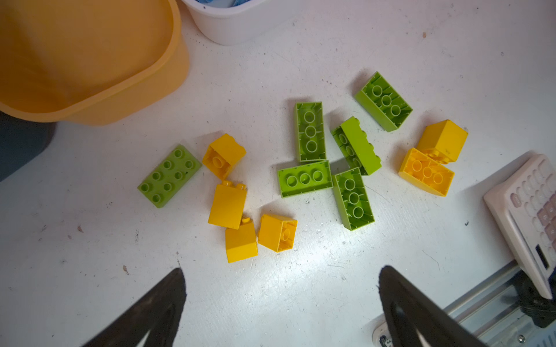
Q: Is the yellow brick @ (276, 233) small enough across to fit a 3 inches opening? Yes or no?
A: yes
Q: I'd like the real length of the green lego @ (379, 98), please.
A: 2.5 inches
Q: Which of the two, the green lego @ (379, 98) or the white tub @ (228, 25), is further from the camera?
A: the green lego
